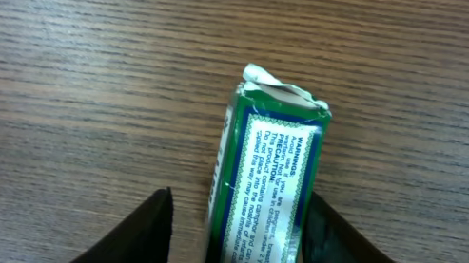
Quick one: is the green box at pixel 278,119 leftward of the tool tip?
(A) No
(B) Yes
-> A
